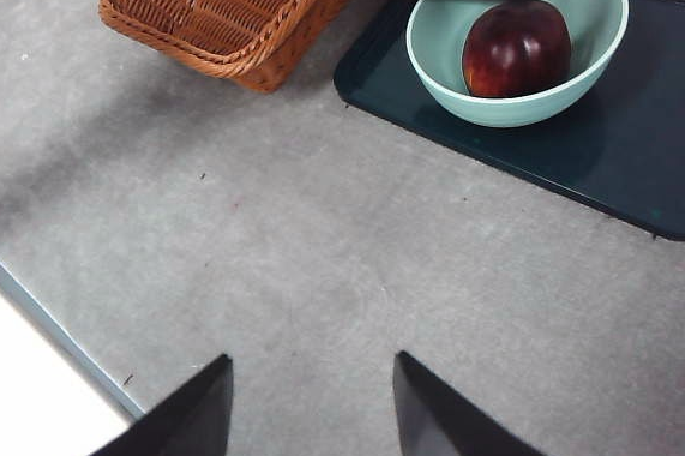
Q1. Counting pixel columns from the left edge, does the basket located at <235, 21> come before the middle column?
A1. yes

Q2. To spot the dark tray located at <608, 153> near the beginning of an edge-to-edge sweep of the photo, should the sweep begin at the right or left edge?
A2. right

